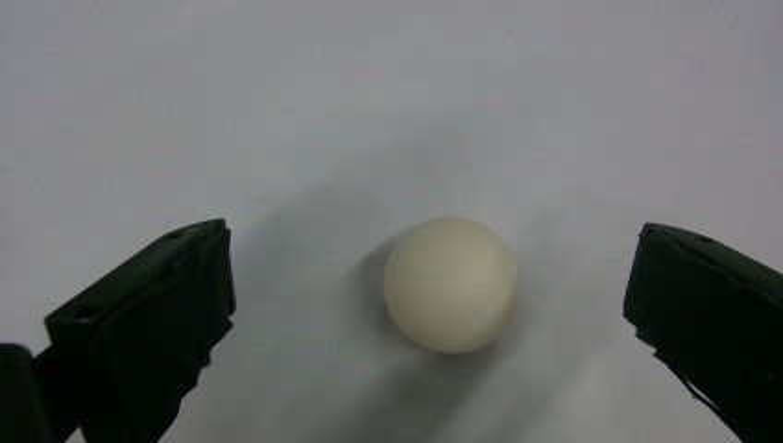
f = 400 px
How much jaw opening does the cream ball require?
approximately 1.5 in
